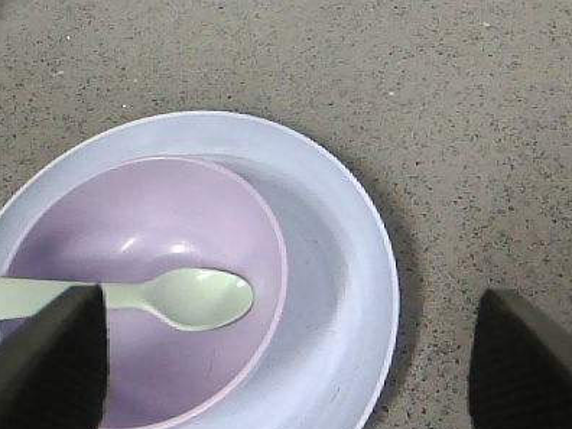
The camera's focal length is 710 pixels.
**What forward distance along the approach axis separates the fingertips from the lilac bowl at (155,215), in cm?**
Approximately 24.4 centimeters.

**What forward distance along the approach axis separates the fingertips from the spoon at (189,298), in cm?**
Approximately 20.9 centimeters.

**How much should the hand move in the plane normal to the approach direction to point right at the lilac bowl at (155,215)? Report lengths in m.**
0.072 meters to the left and 0.095 meters down.

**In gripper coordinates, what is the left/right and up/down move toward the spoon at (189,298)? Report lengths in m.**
0.051 meters to the left and 0.124 meters down.

